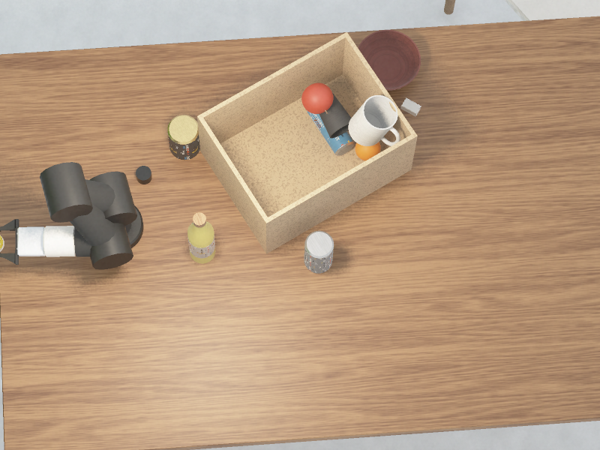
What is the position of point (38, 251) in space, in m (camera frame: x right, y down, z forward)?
(-0.587, 0.060, 4.662)

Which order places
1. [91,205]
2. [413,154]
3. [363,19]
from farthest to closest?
[363,19] > [413,154] > [91,205]

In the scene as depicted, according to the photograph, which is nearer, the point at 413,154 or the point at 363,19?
the point at 413,154

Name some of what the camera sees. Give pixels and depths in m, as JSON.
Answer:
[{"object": "cylinder", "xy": [143, 175], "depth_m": 4.851}, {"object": "bottle", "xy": [201, 239], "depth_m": 4.668}]

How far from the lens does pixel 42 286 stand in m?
4.79

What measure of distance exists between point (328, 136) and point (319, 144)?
4.9cm

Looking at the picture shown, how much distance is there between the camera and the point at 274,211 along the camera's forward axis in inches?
191.10

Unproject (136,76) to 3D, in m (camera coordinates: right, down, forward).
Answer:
(-0.390, -0.354, 4.962)

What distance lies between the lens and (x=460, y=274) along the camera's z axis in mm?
4814

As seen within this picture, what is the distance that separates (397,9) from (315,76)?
1216mm

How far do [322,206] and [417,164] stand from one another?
289mm

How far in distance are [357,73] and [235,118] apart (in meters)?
0.30

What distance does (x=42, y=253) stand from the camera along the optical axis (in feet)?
15.30

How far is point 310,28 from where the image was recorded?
19.719ft

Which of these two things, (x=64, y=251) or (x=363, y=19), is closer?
(x=64, y=251)

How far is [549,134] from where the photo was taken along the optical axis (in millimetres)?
4929

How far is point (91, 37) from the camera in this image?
19.657ft

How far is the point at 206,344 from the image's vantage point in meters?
4.75
